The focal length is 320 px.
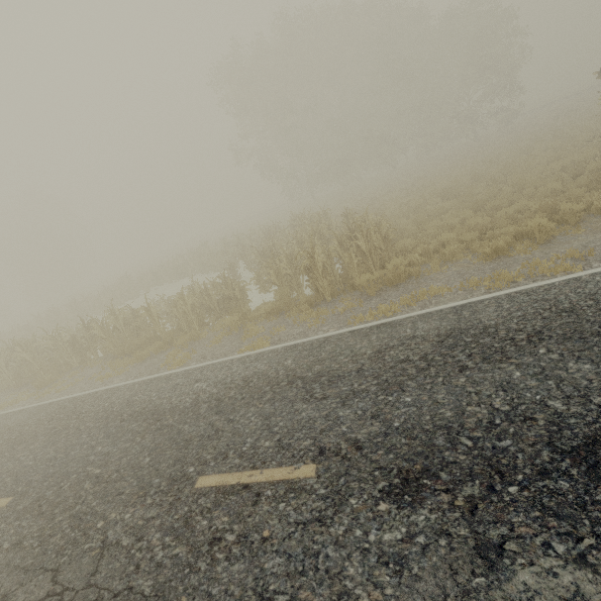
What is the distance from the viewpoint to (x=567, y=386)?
3692 millimetres

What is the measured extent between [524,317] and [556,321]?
44 cm

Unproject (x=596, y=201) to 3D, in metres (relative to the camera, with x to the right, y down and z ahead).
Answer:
(7.54, -2.52, 8.23)

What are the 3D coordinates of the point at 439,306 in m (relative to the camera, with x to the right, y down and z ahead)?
(2.85, 0.13, 6.60)

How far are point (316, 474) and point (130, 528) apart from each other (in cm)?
258

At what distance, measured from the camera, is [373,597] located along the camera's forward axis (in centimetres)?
257

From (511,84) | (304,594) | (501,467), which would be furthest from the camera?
(511,84)

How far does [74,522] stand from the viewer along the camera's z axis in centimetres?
453

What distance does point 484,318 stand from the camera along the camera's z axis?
5.56 m

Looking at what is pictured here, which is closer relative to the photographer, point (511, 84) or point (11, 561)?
point (11, 561)

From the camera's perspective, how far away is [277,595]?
2821 millimetres

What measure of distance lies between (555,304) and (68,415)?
11053 mm

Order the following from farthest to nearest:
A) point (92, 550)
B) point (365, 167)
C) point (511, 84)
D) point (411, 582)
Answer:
1. point (365, 167)
2. point (511, 84)
3. point (92, 550)
4. point (411, 582)

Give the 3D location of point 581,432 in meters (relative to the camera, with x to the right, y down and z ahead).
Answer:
(2.78, 1.31, 3.17)

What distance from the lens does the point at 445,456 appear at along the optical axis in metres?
3.43

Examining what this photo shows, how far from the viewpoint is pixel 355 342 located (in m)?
6.40

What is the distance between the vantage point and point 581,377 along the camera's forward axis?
12.3ft

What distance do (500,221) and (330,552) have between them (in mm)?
9958

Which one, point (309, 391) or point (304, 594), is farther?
point (309, 391)

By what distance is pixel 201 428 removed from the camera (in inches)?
217

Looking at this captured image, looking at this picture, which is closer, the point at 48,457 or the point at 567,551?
the point at 567,551
